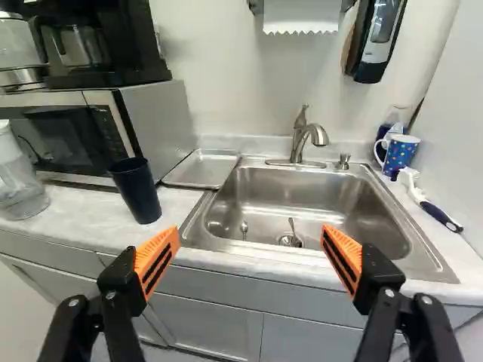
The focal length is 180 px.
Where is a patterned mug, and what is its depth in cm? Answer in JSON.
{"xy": [403, 145], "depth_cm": 61.0}
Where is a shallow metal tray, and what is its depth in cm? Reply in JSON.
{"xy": [207, 167], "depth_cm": 77.3}
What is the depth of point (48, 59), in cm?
47.7
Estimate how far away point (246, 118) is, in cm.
82.6
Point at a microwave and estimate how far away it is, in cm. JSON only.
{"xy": [72, 133], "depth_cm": 51.0}
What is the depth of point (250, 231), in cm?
74.9
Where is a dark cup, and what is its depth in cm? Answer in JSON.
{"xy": [131, 175], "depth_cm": 41.0}
